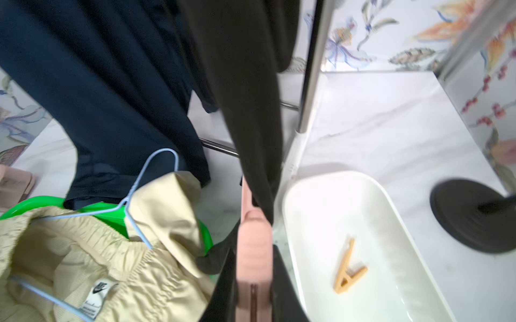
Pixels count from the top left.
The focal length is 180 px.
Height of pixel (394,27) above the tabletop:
0.091 m
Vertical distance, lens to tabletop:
0.347 m
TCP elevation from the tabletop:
0.240 m
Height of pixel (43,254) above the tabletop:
0.084 m
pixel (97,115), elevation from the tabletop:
0.213 m
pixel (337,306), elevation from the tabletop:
0.000 m
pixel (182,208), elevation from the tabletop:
0.138 m
